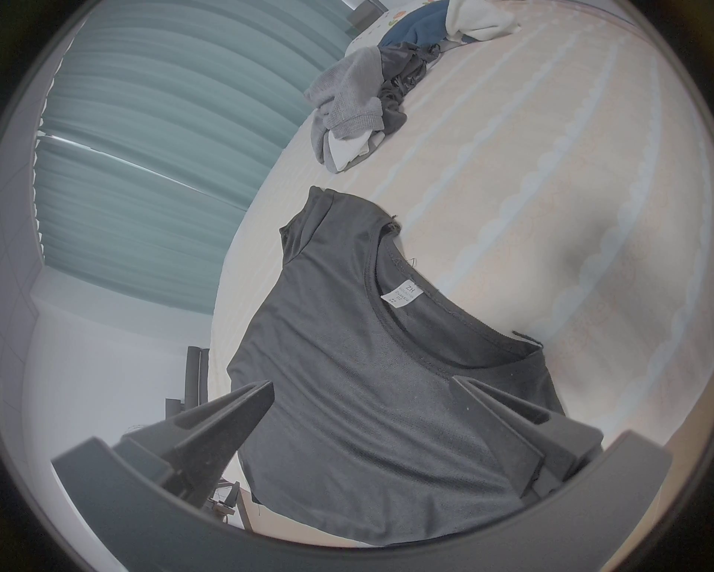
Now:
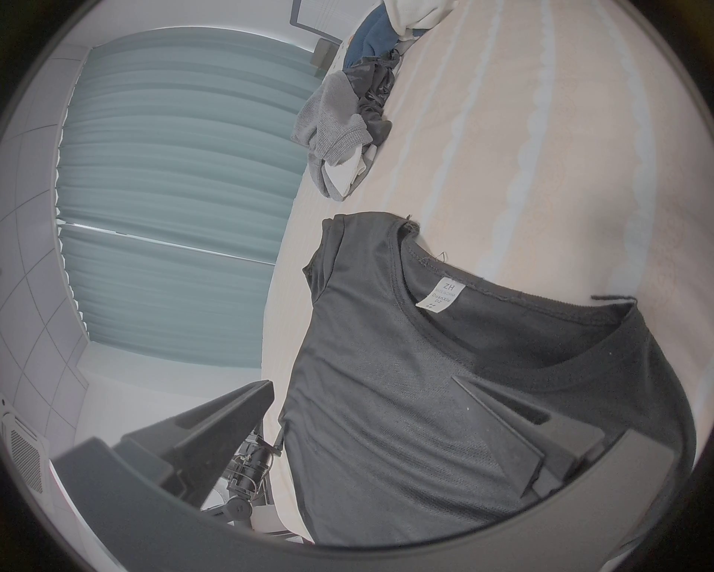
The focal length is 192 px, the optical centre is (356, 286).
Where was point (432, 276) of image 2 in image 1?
[399, 275]
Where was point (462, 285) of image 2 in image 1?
[420, 291]
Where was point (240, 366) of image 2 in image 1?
[190, 309]
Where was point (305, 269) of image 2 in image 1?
[282, 229]
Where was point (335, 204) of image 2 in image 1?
[327, 174]
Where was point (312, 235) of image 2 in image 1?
[295, 194]
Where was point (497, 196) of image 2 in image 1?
[472, 230]
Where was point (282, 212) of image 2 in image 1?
[267, 159]
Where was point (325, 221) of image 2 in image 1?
[313, 188]
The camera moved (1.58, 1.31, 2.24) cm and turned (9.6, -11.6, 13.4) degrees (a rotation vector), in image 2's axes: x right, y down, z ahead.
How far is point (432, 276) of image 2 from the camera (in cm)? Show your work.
Match in image 1: (399, 275)
Lens distortion: small
Corrected for the turn = (399, 275) rotated by (-9.6, 11.6, -13.4) degrees = (442, 292)
Shift in y = 292 - 276 = 16 px
Pixels from centre = 292 - 286 = 6 px
Depth = (focal length · move down - pixels from centre · move ahead) / shift = (192 · 1.31 - 6 · 2.24) / 16 = (251.52 - 13.44) / 16 = 238.08 / 16 = 14.9 cm
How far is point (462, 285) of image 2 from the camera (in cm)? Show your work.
Match in image 1: (420, 291)
Lens distortion: too large to triangulate
Estimated depth ≈ 12.0 cm
